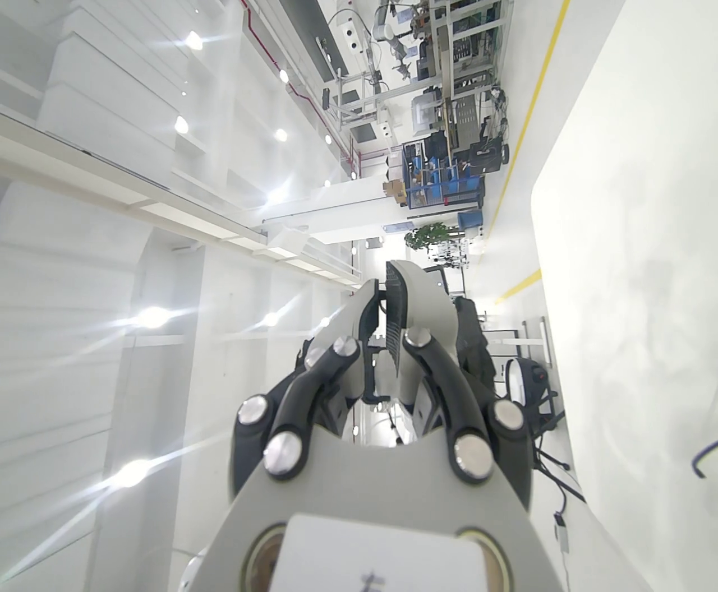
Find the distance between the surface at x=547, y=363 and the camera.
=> Roughly 241.8 cm from the viewpoint.
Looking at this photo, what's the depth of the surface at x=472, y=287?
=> The camera is 691.3 cm from the surface at x=472, y=287.
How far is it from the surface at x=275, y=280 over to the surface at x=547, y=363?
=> ~572.7 cm
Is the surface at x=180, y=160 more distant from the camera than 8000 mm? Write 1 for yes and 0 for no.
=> 0
